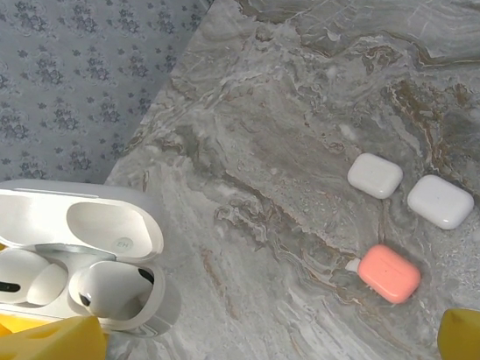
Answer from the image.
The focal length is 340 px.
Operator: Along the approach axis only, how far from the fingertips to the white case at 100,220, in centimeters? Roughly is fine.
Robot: approx. 2 centimeters
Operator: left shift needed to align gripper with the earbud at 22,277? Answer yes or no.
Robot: yes
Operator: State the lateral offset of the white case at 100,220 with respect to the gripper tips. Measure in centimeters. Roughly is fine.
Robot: 5 centimeters left
